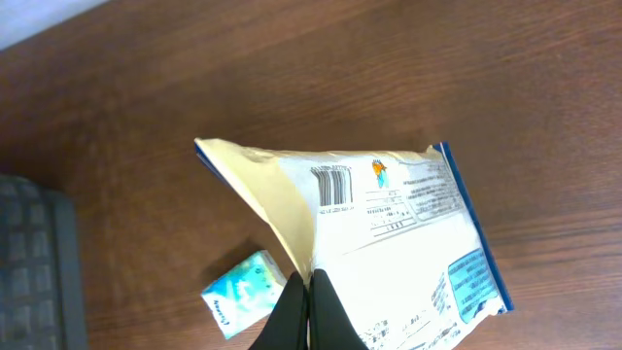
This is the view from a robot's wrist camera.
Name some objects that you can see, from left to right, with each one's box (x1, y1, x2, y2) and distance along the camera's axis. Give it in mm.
gray plastic basket: [0, 176, 87, 350]; 318 mm
blue white snack packet: [201, 251, 287, 339]; 291 mm

